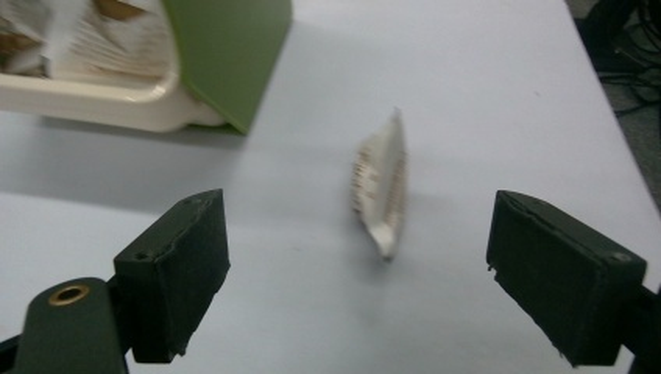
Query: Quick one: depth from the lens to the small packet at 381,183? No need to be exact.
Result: 6 in.
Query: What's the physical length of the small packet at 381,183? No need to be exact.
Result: 2 in.
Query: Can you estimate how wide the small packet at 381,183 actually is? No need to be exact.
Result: 1 in.
